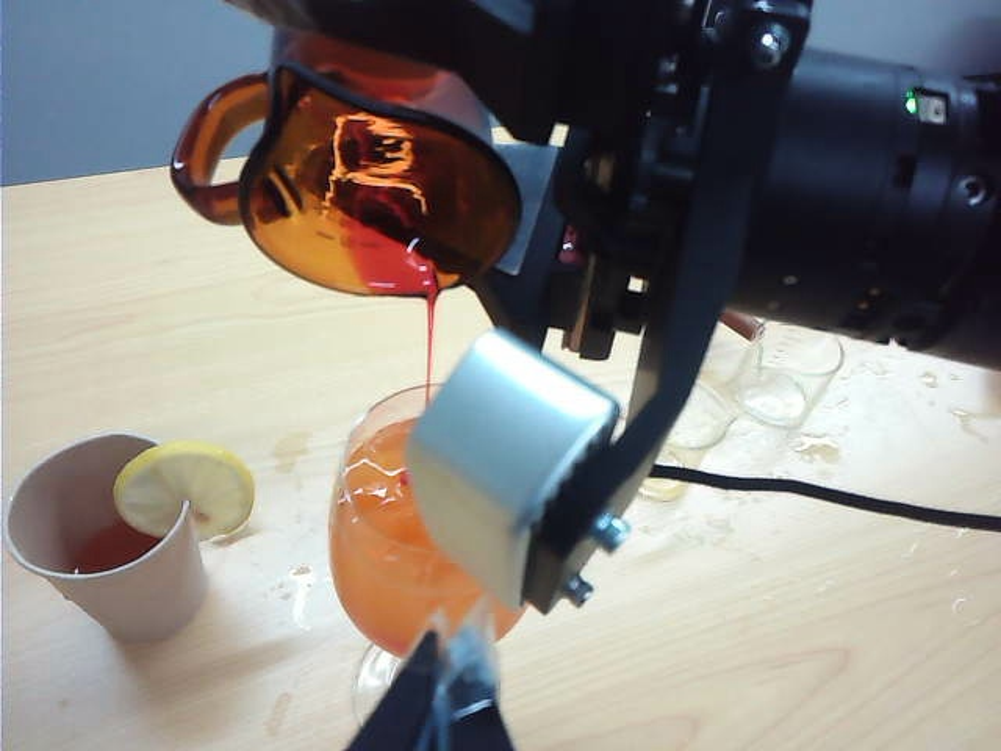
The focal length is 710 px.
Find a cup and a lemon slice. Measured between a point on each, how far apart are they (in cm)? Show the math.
Cup: at (136, 582), depth: about 30.9 cm
Lemon slice: at (172, 473), depth: about 31.5 cm
Difference across the image: about 4.8 cm
Depth difference = 31.5 - 30.9 = 0.6 cm
Straight-line distance = sqrt(difference across the image^2 + depth difference^2) = sqrt(4.8^2 + 0.6^2) = 4.8 cm
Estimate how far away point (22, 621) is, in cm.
36.6
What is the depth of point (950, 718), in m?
0.383
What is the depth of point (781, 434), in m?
0.506
